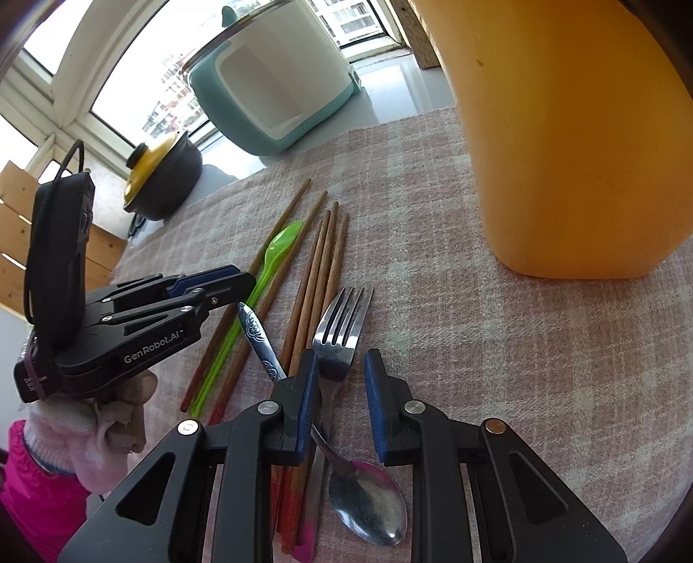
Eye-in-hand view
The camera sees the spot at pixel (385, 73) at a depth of 0.253 meters.
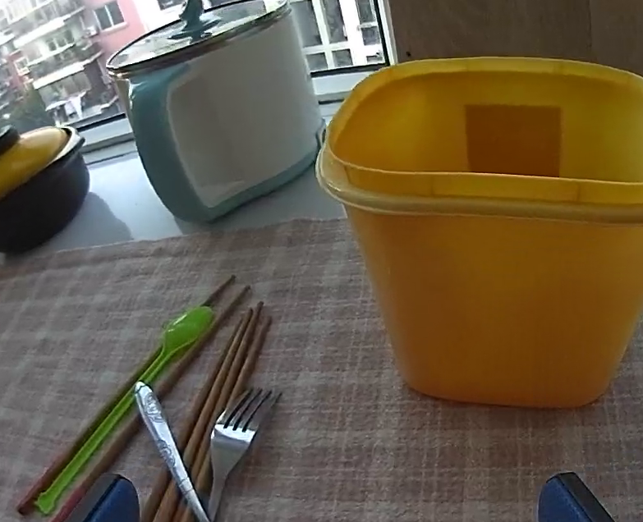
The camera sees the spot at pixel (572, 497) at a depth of 0.086 meters.
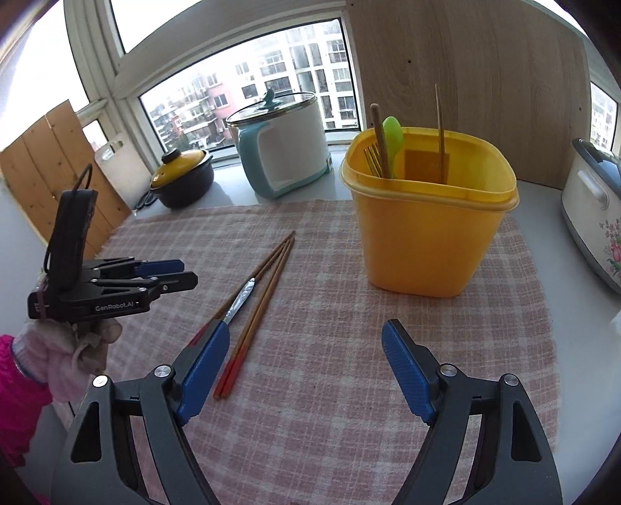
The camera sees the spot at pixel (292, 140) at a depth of 0.346 meters.
